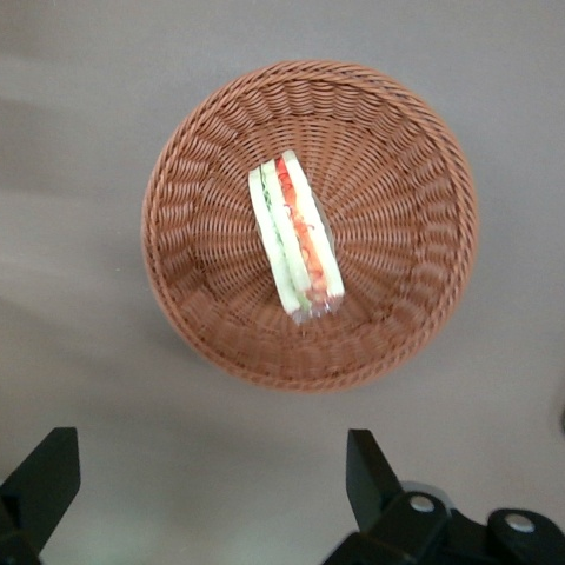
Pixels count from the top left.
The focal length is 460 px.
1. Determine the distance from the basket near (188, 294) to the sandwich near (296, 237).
approximately 13.4 centimeters
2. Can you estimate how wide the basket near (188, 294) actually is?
approximately 28.8 centimeters
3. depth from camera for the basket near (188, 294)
approximately 44.2 centimeters
